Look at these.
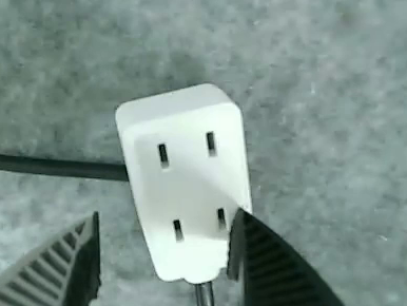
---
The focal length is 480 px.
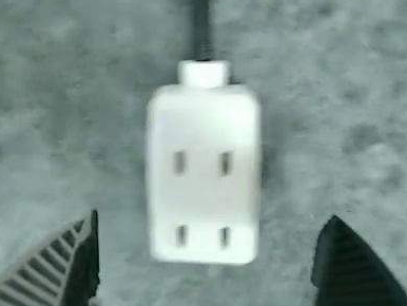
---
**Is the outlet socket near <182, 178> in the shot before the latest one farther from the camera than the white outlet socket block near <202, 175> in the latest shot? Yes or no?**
no

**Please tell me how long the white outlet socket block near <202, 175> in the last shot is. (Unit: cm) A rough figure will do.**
about 6 centimeters

